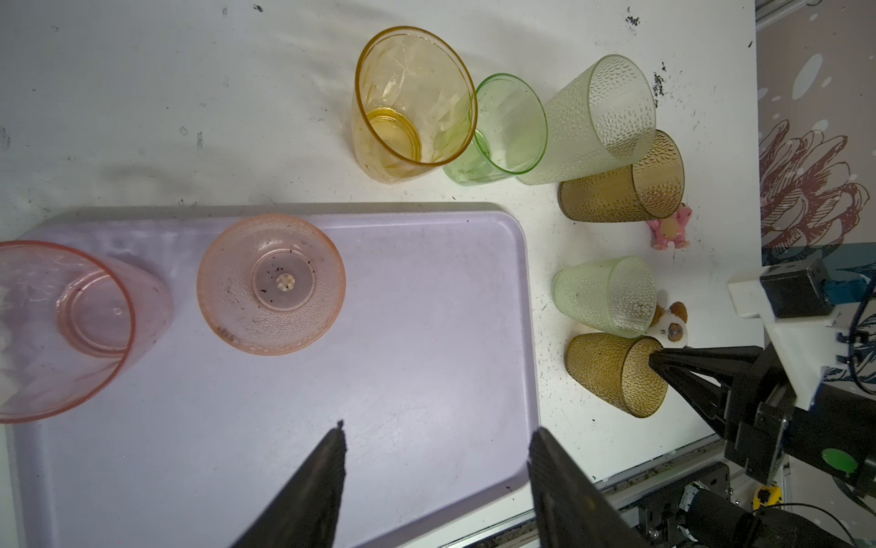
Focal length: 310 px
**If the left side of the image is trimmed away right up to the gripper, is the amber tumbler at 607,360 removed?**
No

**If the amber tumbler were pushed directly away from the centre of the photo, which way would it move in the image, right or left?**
Right

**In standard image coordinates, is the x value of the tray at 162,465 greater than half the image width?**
No

